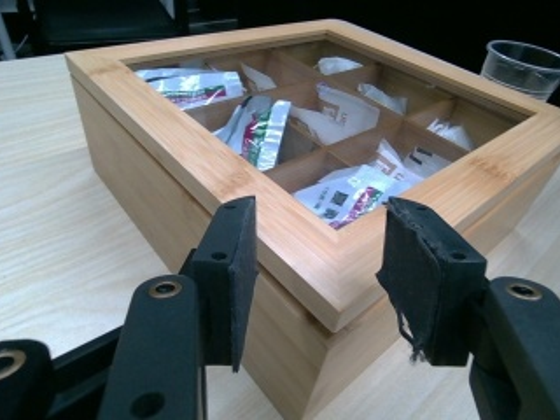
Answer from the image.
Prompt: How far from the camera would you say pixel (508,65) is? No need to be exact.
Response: ~30 cm

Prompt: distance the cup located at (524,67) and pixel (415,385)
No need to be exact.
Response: ~26 cm

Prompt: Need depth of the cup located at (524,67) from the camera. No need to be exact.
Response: ~30 cm

